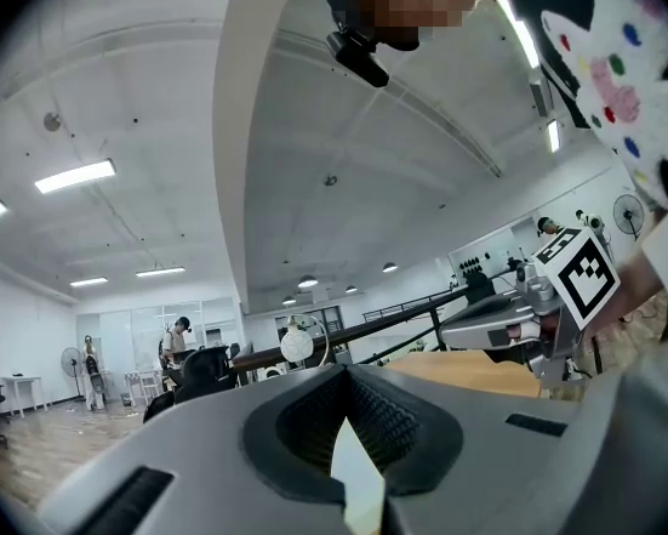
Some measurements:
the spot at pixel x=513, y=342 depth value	12.3 centimetres.
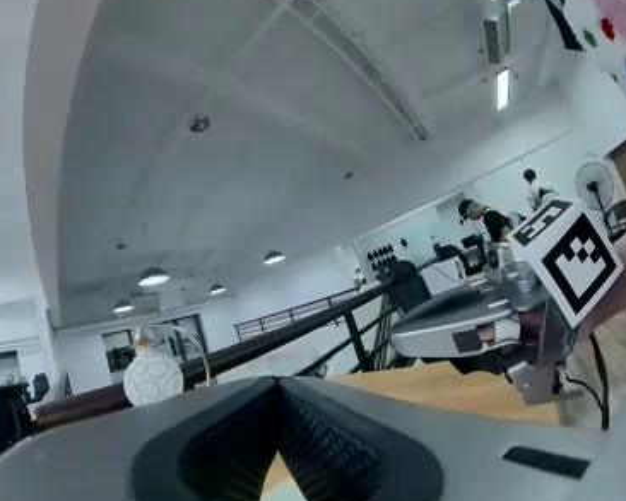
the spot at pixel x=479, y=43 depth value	283.9 centimetres.
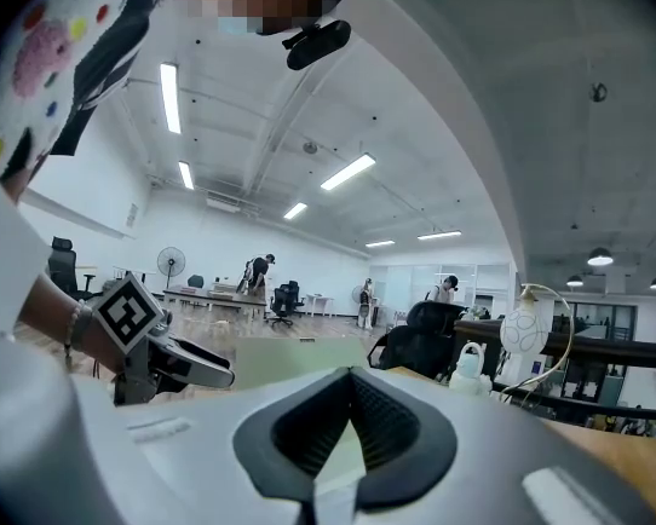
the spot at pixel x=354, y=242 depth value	633.0 centimetres.
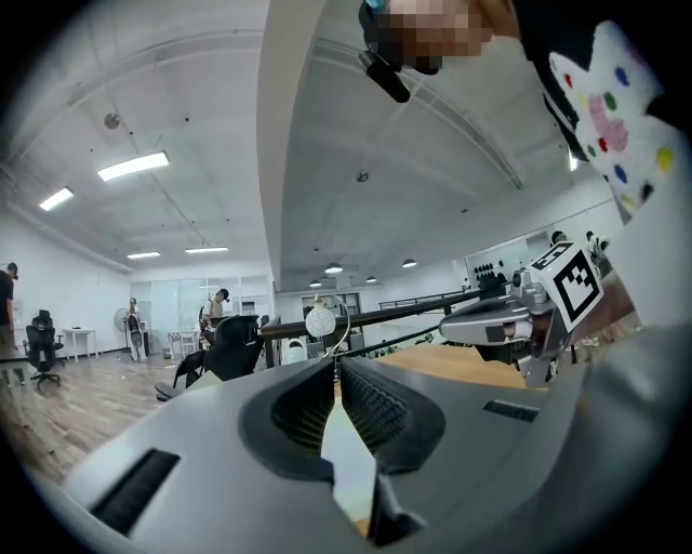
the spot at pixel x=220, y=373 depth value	66.3 centimetres.
